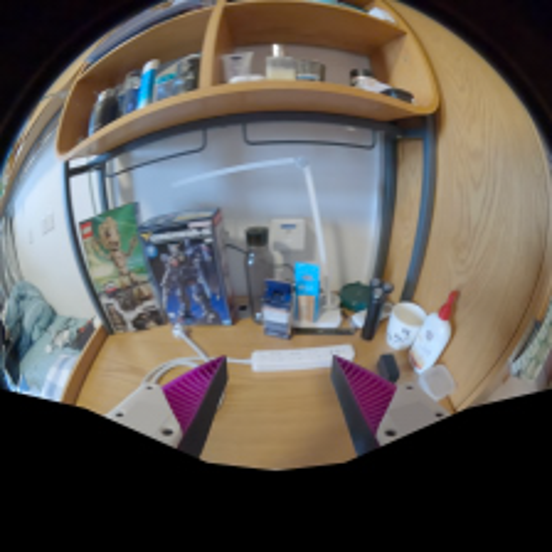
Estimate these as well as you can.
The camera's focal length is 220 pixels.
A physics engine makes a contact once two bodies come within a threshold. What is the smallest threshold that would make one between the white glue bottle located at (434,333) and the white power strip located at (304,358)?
5.2 inches
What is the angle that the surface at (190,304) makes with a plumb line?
3°
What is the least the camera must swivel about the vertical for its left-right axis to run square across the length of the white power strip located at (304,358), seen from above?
89°
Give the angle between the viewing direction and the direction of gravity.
60°
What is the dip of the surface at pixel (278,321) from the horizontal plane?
88°
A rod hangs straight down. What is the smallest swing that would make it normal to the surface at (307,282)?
89°
